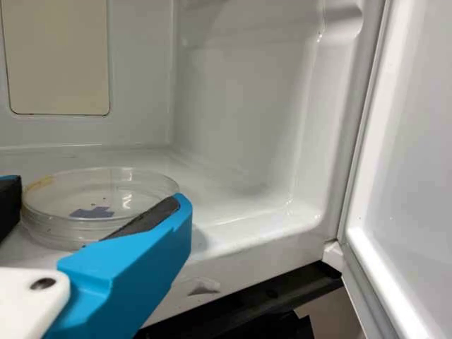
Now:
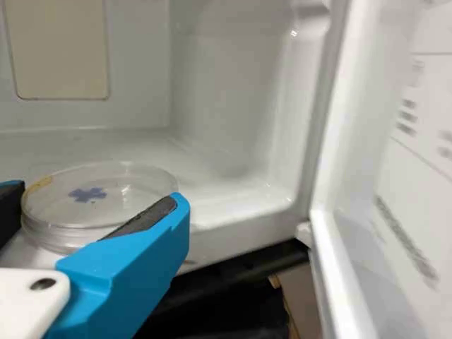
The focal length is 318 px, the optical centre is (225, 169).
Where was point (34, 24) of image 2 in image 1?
out of view
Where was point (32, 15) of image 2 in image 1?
out of view
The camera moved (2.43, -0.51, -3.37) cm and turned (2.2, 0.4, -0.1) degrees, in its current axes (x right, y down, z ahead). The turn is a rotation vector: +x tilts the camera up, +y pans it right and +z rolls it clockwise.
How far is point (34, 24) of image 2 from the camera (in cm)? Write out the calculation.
Match in image 1: out of view, so can't triangulate
Depth by eye: about 32.3 cm
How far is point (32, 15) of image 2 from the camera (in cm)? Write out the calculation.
Match in image 1: out of view, so can't triangulate
Depth by eye: about 31.9 cm
